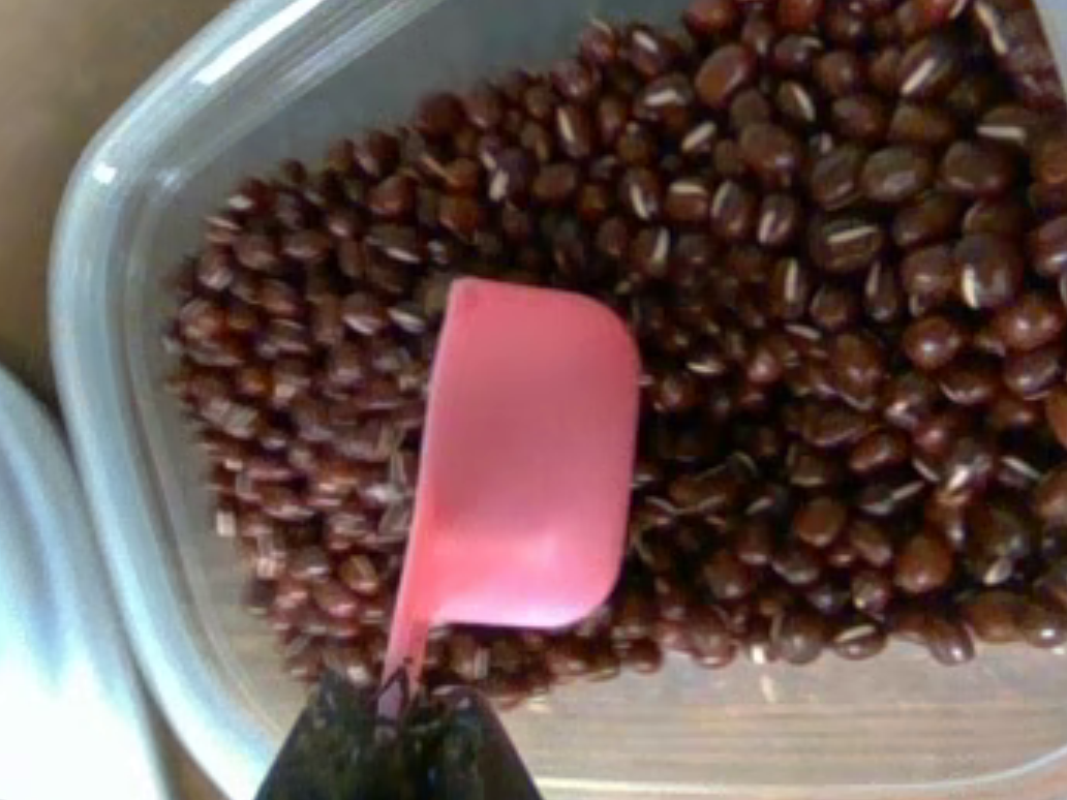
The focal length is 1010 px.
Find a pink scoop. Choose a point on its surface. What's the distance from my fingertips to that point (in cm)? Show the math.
Where the fingertips would meet: pixel (417, 737), depth ≈ 9.5 cm
Pink scoop: pixel (535, 386), depth ≈ 11.4 cm
Ahead = object depth - fingertip depth = 11.4 - 9.5 = 1.9 cm
Right of the fingertips ≈ 1.3 cm
Down from the fingertips ≈ -3.3 cm
Straight-line distance = √(ahead² + right² + down²) = √(1.9² + 1.3² + (-3.3)²) = 4.0 cm
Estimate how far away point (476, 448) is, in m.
0.110
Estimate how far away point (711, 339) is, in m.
0.138
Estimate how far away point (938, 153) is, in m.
0.113
